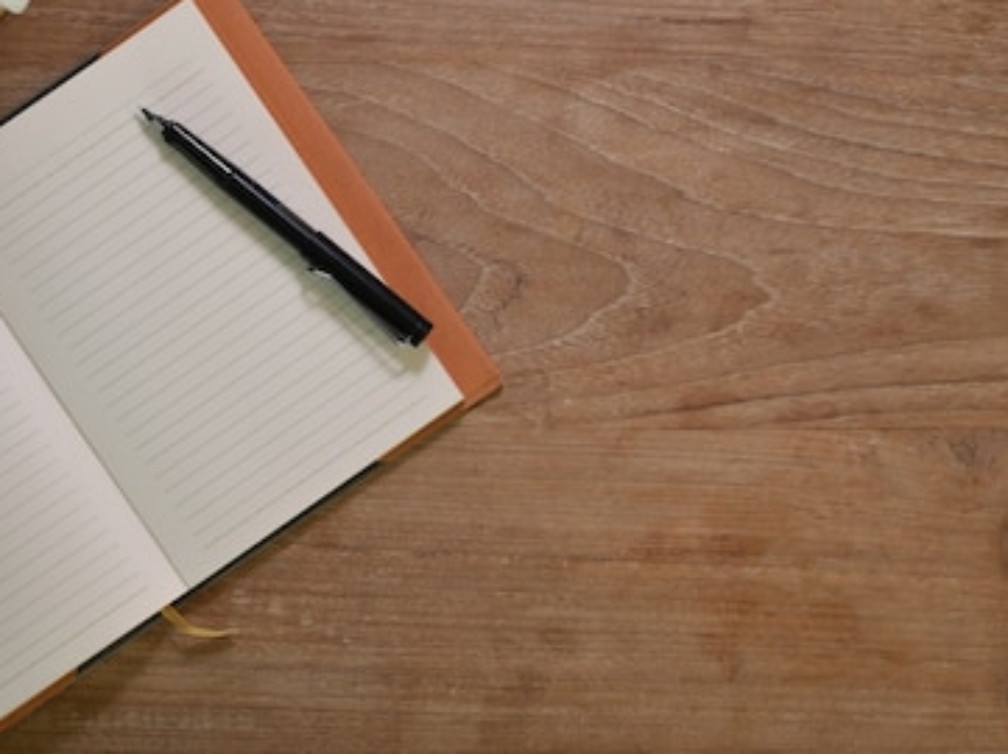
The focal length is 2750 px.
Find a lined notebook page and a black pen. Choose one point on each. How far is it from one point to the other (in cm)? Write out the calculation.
Lined notebook page: at (182, 297), depth: about 101.6 cm
Black pen: at (300, 235), depth: about 100.8 cm
Offset in the image plane: about 5.0 cm
Depth offset = 101.6 - 100.8 = 0.8 cm
Straight-line distance = sqrt(offset in the image plane^2 + depth offset^2) = sqrt(5.0^2 + 0.8^2) = 5.1 cm
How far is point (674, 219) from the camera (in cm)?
102.8
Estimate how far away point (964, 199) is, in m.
1.030
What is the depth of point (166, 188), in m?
1.017
